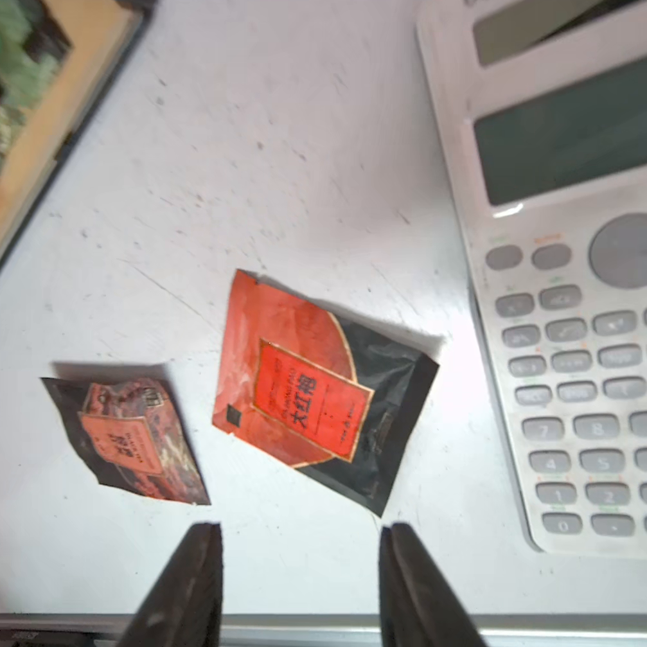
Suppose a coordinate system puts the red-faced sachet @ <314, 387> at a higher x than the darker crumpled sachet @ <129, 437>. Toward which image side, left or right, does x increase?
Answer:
right
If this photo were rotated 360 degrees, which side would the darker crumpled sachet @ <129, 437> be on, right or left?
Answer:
left
